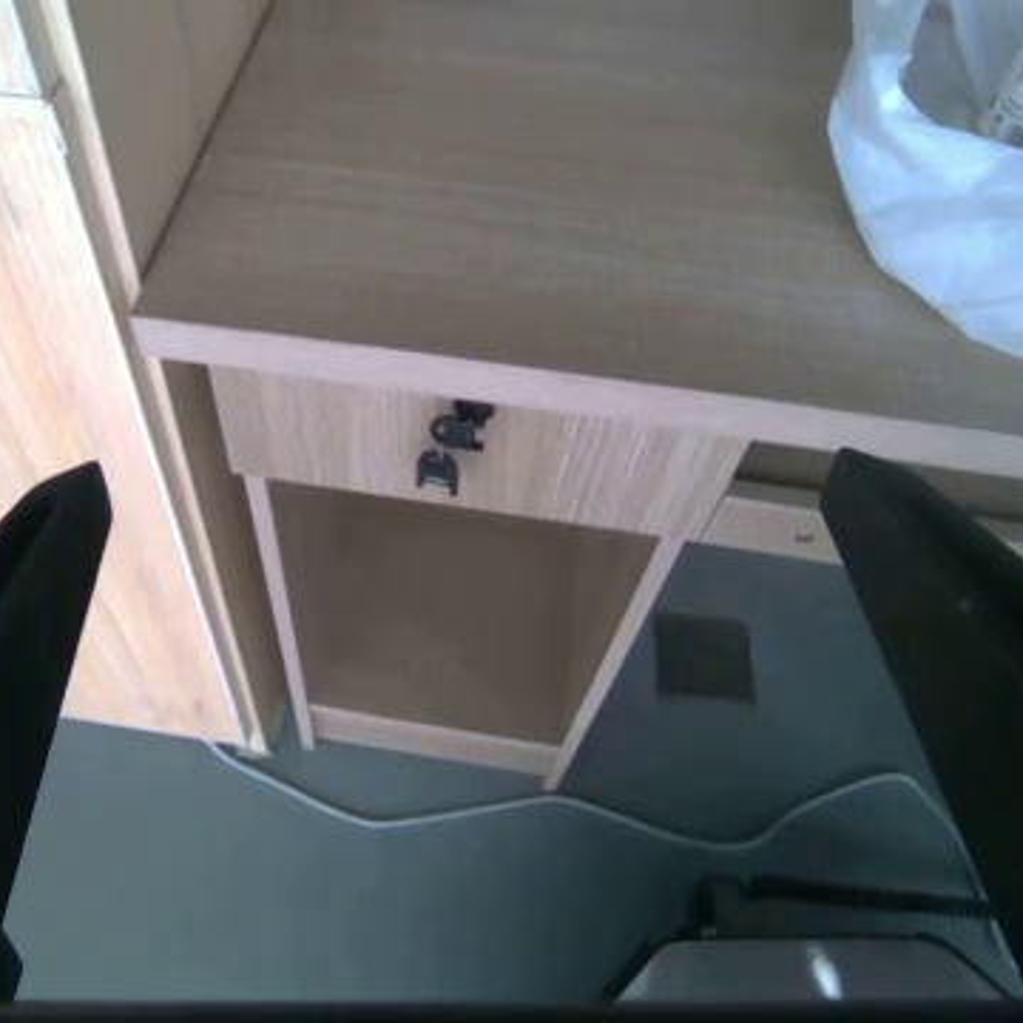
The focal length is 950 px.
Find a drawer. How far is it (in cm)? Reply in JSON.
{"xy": [586, 470], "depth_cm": 53.3}
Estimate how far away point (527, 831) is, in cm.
104.5
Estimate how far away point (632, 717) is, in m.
1.120
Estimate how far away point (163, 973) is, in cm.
96.1
